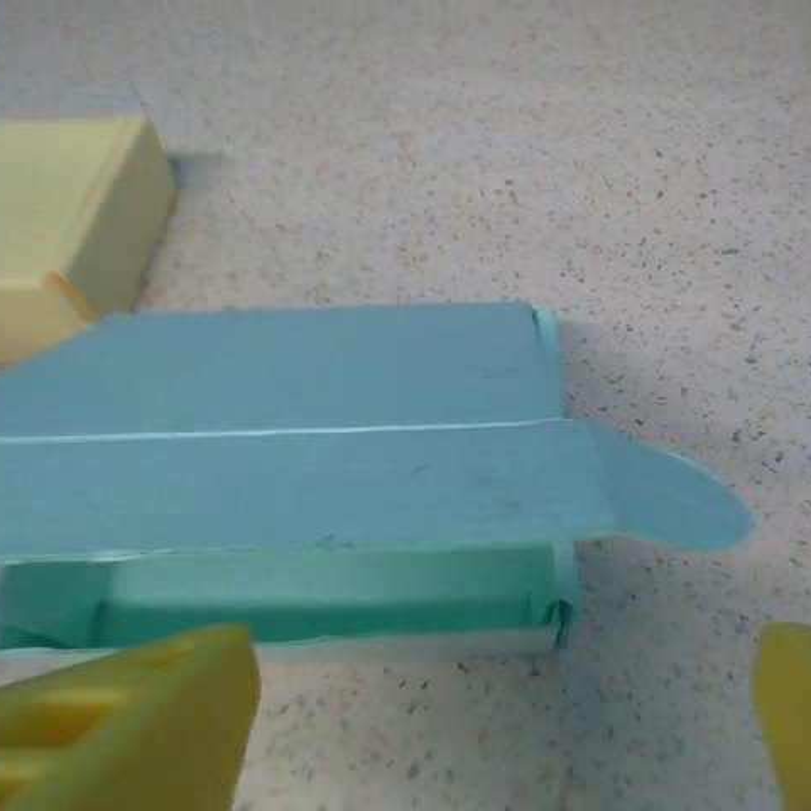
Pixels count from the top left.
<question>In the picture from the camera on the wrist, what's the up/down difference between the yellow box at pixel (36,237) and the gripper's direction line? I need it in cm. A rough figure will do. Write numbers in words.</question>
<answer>up by two centimetres</answer>
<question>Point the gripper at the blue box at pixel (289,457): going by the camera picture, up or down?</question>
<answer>up</answer>
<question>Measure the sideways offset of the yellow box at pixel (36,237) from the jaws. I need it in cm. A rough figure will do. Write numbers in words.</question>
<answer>left by seventeen centimetres</answer>
